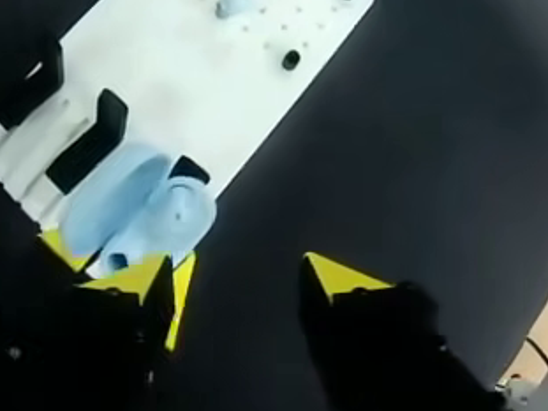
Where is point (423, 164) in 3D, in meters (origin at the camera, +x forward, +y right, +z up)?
(0.267, 0.114, 0.027)

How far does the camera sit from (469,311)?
27.8 centimetres

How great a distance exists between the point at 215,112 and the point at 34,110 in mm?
124

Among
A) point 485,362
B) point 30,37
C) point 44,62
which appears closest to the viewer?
point 44,62

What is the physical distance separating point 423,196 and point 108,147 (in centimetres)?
22.3

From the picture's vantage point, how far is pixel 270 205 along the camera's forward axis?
246 mm

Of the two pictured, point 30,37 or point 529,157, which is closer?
point 30,37

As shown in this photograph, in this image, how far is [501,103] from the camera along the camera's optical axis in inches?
11.19

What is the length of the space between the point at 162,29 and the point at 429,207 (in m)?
0.235

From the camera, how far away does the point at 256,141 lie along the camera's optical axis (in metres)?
0.241

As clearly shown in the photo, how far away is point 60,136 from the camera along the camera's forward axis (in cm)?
21.6

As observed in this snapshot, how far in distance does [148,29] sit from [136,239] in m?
0.170

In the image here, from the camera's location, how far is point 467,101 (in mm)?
276

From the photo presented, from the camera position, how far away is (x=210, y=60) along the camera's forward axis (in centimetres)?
23.4

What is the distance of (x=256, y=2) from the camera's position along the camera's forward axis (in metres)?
0.239

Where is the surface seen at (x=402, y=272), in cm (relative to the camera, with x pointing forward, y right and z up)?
(26.4, 9.5, -5.3)

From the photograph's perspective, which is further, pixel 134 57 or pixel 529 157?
pixel 529 157

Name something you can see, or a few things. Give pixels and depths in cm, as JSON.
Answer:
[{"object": "case", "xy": [147, 217], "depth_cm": 12.5}]
